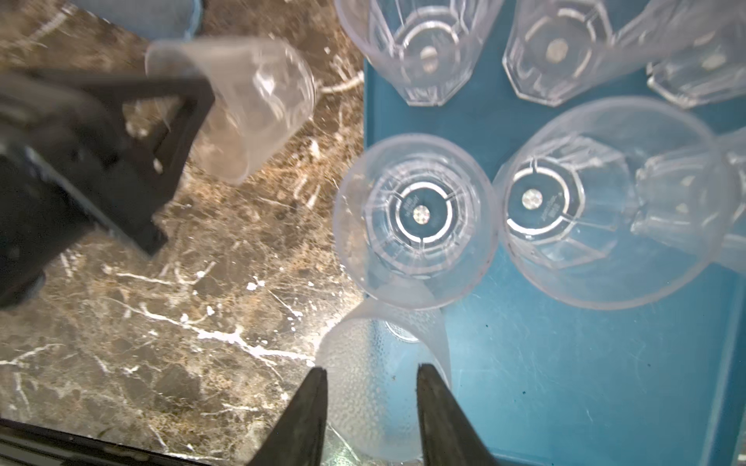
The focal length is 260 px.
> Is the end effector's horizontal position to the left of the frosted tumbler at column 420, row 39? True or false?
True
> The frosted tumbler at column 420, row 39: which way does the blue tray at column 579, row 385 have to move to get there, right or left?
Left
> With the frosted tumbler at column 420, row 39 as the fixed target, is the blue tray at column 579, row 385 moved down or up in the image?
Up
